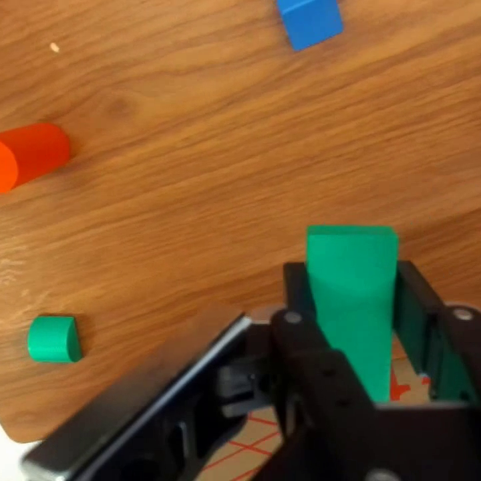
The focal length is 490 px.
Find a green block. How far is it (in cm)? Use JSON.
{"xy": [53, 338], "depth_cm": 34.1}
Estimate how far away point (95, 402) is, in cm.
9.5
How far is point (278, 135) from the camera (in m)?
0.295
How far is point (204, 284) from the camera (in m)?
0.335
